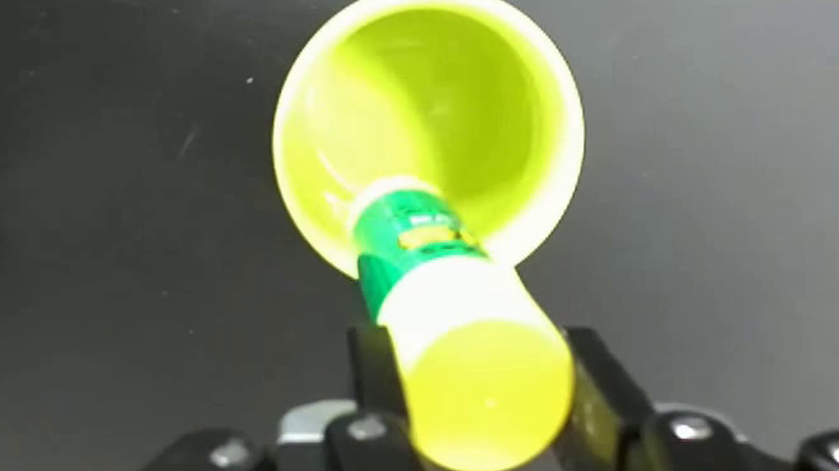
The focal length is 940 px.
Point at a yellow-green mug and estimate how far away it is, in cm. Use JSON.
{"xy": [427, 132], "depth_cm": 33.8}
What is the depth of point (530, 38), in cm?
25.1
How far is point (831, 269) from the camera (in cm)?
37.2
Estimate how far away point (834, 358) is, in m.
0.383
